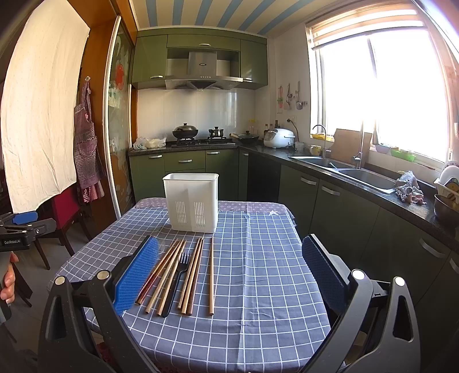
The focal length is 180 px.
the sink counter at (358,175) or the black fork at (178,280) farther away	The sink counter.
